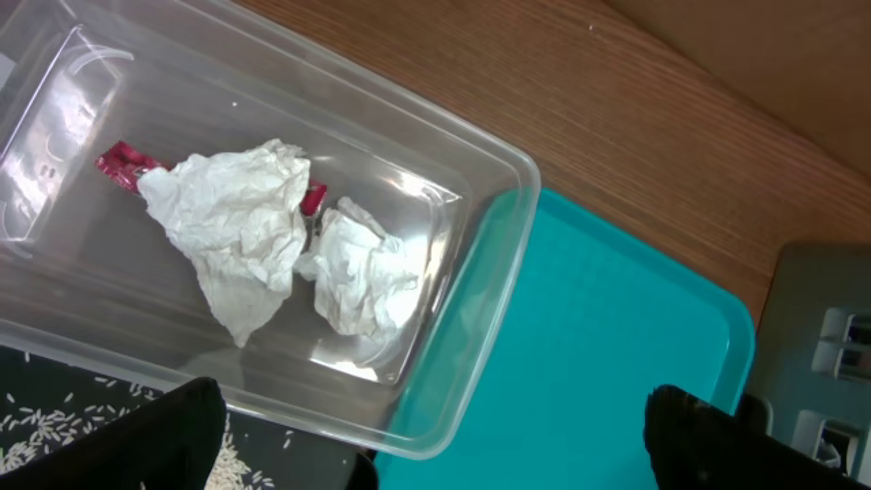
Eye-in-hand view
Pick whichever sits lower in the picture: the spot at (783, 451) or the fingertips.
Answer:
The spot at (783, 451) is lower in the picture.
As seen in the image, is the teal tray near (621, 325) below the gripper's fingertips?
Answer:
No.
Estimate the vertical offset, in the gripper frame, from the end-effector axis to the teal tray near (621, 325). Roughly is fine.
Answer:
Move the gripper 17cm down.
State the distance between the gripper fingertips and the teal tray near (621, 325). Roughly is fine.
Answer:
The teal tray near (621, 325) is 35cm away.
